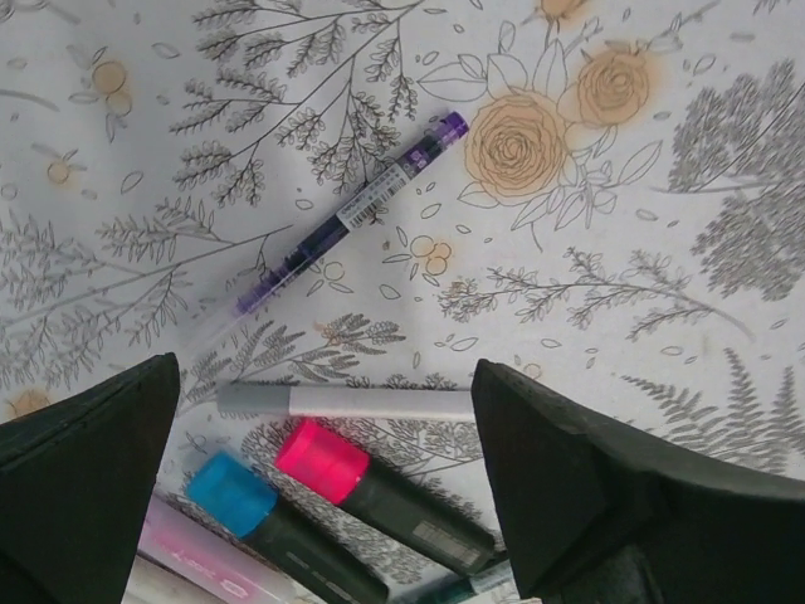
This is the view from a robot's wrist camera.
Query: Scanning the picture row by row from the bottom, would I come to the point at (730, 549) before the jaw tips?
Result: Yes.
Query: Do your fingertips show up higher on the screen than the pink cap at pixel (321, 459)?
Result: Yes.
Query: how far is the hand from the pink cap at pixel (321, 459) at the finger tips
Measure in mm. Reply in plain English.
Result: The pink cap at pixel (321, 459) sits 87 millimeters from the gripper's fingertips.
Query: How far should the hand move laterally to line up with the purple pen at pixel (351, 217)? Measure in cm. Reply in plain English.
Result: In the left-right direction, the purple pen at pixel (351, 217) is displaced from the claw by 1.0 centimeters right.
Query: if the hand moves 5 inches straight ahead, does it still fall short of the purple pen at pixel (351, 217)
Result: No.
